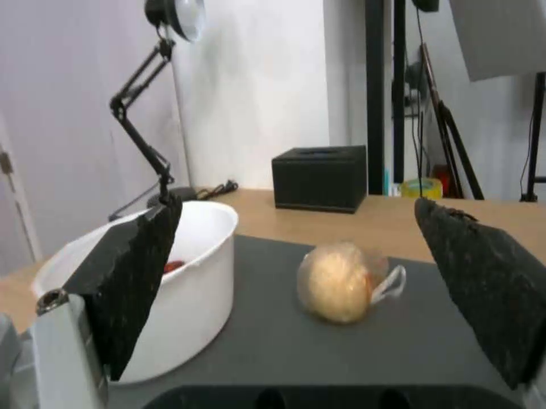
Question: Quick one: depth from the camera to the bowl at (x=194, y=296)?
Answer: About 28.2 centimeters.

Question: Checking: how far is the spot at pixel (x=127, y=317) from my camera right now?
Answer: About 8.2 centimeters.

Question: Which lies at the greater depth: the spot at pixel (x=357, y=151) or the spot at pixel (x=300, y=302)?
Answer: The spot at pixel (x=357, y=151).

